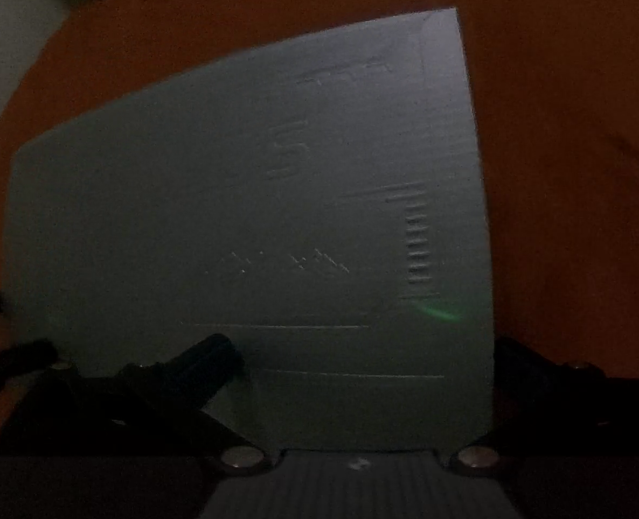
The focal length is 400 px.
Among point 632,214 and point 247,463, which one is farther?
point 632,214

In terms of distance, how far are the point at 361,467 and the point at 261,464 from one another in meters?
0.02

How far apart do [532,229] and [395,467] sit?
0.822 feet

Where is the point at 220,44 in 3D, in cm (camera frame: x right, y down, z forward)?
(-15.3, -30.9, 51.2)

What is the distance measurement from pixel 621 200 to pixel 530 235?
8.0 centimetres

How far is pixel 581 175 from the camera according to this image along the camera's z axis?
25.1 centimetres

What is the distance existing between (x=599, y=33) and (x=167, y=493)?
0.45m

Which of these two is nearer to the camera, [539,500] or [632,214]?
[539,500]

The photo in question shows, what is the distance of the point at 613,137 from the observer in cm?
24.5

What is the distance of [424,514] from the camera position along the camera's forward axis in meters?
0.04

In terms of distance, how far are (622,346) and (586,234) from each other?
8.4 centimetres

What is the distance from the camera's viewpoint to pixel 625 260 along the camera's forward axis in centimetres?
21.9

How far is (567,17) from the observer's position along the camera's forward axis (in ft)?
0.97

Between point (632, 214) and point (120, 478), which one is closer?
point (120, 478)

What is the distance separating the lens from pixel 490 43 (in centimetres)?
32.3

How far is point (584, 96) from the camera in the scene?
0.27 metres

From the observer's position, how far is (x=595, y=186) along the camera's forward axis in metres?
0.24

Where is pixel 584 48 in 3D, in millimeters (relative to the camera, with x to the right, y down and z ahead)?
(244, -203, 278)

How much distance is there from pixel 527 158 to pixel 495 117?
49 mm

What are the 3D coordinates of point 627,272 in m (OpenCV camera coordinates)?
(0.211, 0.010, 0.216)

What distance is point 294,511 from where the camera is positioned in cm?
4.8
